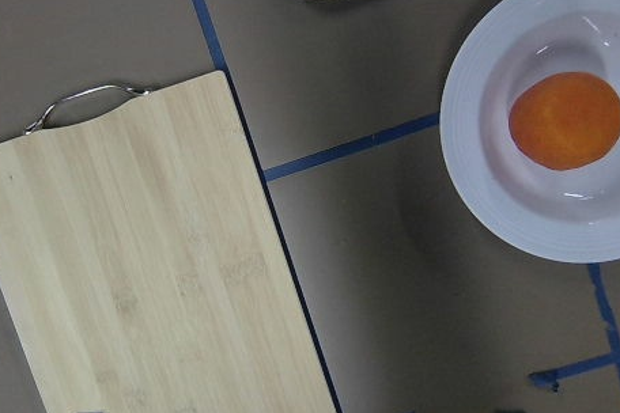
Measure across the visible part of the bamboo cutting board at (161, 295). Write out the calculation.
True span ≈ 24.2 cm
Endpoints: (21, 343), (283, 255)
Span in pixels = √((283 - 21)² + (343 - 255)²) = 276 px
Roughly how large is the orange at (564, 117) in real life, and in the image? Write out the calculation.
True span ≈ 7.0 cm
Endpoints: (545, 78), (588, 163)
Span in pixels = √((588 - 545)² + (163 - 78)²) = 95 px
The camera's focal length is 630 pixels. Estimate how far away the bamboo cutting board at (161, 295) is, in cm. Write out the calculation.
Depth = focal length · true span / span in pixels = 630 · 24.2 / 276 = 55.2 cm
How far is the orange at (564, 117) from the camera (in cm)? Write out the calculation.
Depth = focal length · true span / span in pixels = 630 · 7.0 / 95 = 46.4 cm
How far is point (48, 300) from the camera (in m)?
0.547
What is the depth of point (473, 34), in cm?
47.6
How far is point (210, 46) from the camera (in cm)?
52.2
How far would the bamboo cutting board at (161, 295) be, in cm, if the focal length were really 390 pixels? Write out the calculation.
Depth = focal length · true span / span in pixels = 390 · 24.2 / 276 = 34.2 cm
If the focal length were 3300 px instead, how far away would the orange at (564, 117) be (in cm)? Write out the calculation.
Depth = focal length · true span / span in pixels = 3300 · 7.0 / 95 = 243.2 cm
